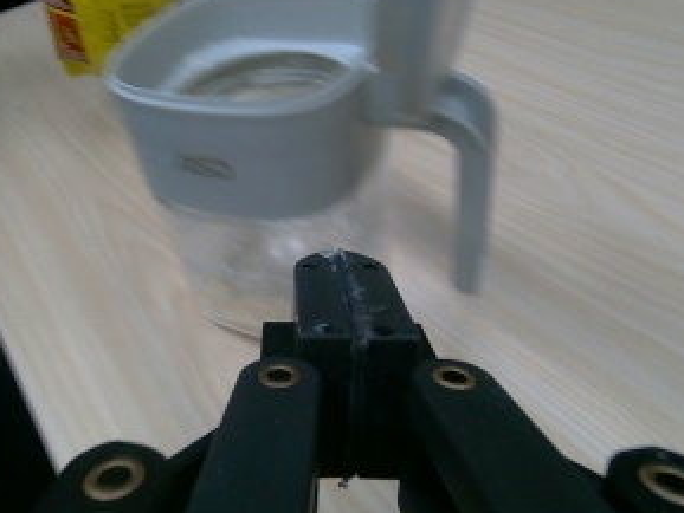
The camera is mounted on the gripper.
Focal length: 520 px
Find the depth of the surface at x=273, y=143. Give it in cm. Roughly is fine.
Approximately 12 cm.
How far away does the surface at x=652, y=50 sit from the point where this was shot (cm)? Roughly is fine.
I'd estimate 33 cm.
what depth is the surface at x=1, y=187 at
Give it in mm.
274 mm, roughly.
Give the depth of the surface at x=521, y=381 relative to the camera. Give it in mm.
Depth: 185 mm.
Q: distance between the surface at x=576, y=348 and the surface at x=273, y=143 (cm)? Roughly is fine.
14 cm
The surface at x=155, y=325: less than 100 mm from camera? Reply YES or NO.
NO
